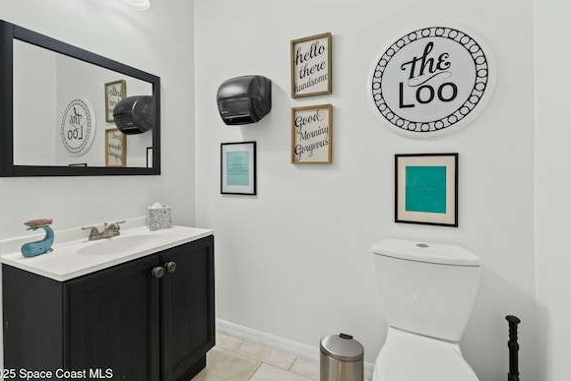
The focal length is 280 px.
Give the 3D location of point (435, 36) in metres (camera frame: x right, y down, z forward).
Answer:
(0.77, -0.78, 1.36)

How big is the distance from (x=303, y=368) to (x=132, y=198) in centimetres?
150

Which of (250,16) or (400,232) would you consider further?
(250,16)

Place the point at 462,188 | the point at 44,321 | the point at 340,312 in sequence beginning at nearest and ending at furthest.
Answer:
the point at 44,321 → the point at 462,188 → the point at 340,312

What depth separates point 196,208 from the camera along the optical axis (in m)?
2.23

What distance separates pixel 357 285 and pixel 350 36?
1.46 meters

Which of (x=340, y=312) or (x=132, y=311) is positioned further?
(x=340, y=312)

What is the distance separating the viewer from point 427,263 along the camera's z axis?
1.23 meters

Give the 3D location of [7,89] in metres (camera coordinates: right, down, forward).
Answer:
(-1.21, -0.44, 1.23)

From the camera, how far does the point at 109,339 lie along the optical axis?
3.90 feet

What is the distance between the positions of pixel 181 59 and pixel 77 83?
2.60 feet

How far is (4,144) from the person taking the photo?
4.05 ft

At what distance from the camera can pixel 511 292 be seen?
1289mm

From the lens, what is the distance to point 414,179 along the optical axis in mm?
1446

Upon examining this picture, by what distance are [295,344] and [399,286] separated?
909 millimetres

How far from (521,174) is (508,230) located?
269 mm

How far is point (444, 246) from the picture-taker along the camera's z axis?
1.35 metres

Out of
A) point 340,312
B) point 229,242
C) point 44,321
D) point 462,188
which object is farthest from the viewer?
point 229,242

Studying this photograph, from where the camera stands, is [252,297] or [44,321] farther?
[252,297]

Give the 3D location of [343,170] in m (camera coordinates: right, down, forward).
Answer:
(0.35, -0.12, 1.64)

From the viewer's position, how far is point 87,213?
1.55 metres

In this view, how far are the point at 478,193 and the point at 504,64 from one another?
0.62 meters

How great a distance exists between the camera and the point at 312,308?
5.86 ft
